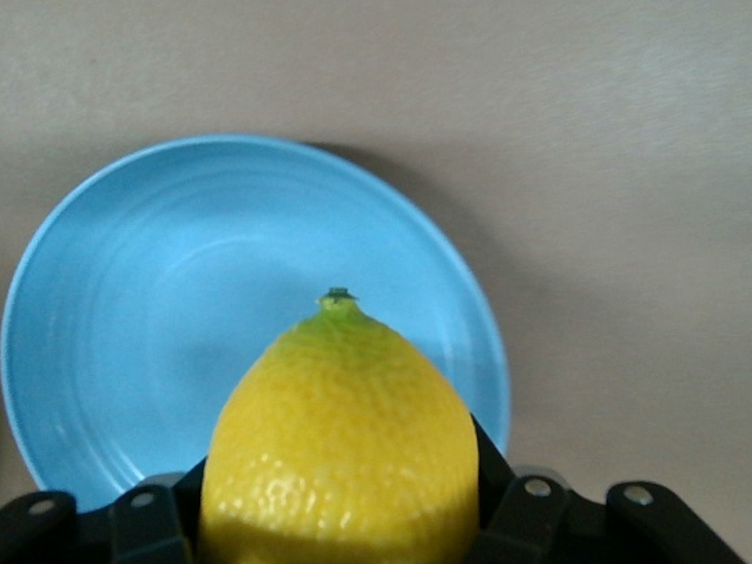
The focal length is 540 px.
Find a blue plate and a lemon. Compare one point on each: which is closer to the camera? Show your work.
Blue plate: pixel (132, 300), depth: about 21.8 cm
Lemon: pixel (343, 448), depth: about 9.6 cm
Compare the depths: 9.6 < 21.8
Closer to the camera: lemon
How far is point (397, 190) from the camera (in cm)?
20.9
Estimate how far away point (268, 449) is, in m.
0.098
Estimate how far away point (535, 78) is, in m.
0.196
